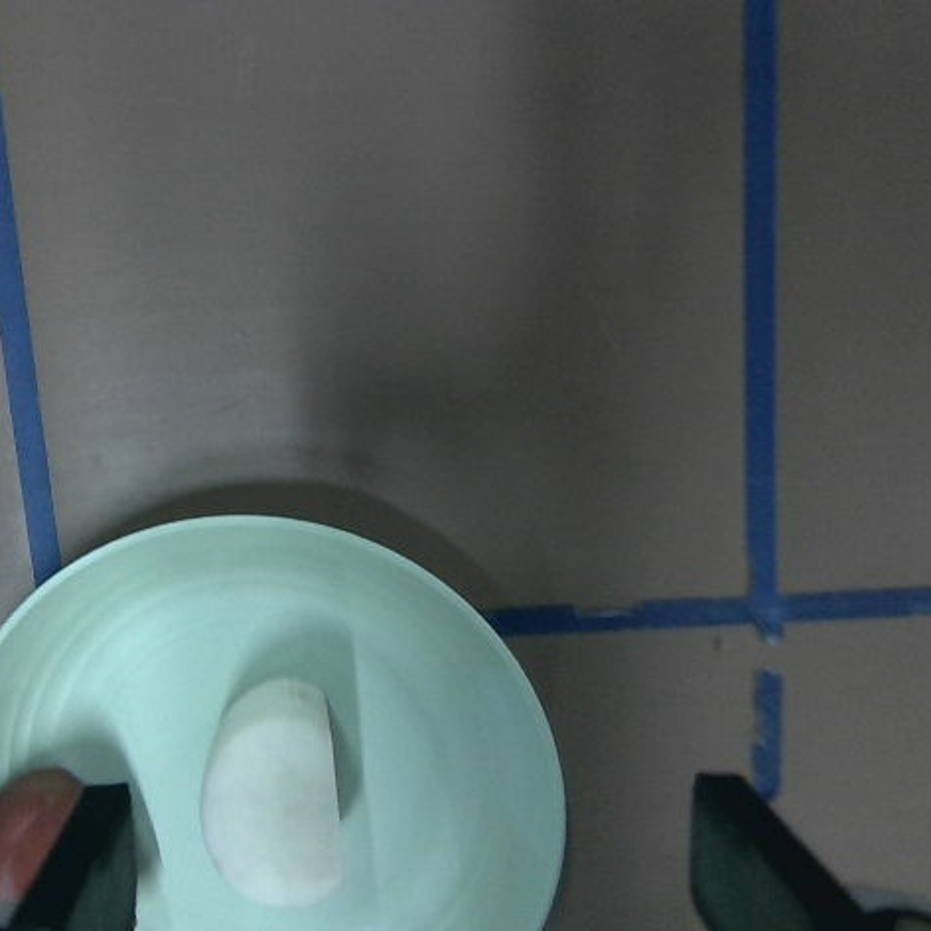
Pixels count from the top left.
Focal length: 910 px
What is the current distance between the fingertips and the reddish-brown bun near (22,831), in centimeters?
14.3 centimetres

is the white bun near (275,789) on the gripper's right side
no

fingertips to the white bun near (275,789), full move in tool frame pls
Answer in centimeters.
left: 3.1 centimetres; down: 4.6 centimetres; forward: 10.4 centimetres

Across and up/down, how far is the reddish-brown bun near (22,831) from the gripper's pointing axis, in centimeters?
left: 10.0 centimetres; down: 5.2 centimetres

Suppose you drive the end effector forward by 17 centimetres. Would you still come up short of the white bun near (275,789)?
no

